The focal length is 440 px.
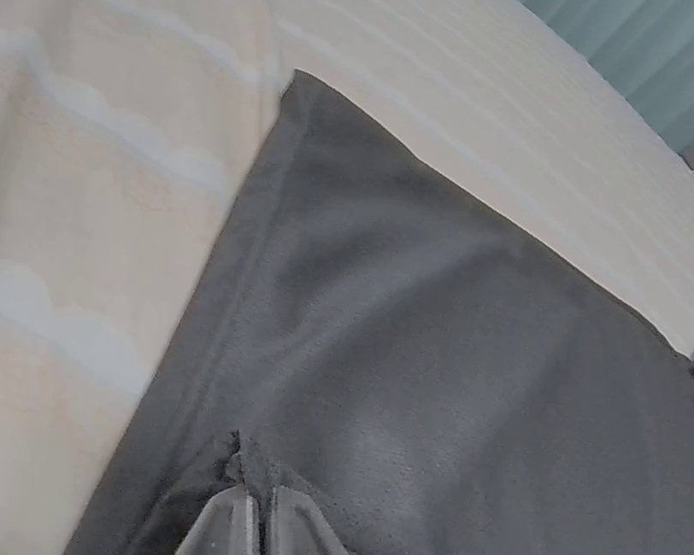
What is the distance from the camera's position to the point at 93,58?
153 millimetres

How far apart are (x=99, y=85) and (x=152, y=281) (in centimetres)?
8.9

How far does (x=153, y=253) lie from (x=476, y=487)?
13.1 cm

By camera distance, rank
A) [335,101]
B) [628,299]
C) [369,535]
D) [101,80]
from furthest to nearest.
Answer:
[628,299] → [335,101] → [101,80] → [369,535]

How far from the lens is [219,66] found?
0.192m

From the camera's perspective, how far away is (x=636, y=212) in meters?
0.472

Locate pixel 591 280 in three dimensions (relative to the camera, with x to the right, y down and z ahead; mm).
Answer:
(165, 2, 286)

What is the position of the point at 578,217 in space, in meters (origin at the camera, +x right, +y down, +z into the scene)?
(0.186, -0.047, 0.343)

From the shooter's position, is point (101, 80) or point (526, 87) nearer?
point (101, 80)

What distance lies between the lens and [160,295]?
12.5 centimetres

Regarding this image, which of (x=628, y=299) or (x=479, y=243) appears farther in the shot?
(x=628, y=299)

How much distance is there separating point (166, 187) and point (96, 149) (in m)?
0.029

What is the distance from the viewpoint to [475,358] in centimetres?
17.4

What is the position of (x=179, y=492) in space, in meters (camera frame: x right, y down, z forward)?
(-0.039, 0.053, 0.096)

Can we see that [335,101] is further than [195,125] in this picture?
Yes

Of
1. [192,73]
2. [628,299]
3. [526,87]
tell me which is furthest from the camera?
[526,87]

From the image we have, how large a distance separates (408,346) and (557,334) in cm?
11.0

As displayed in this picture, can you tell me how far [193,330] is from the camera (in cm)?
12.2

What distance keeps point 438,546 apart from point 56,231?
0.149m

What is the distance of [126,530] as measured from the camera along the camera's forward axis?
0.088 m

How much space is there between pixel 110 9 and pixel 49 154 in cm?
10.4

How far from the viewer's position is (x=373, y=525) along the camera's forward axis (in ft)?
0.372

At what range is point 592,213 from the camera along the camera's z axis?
1.218ft
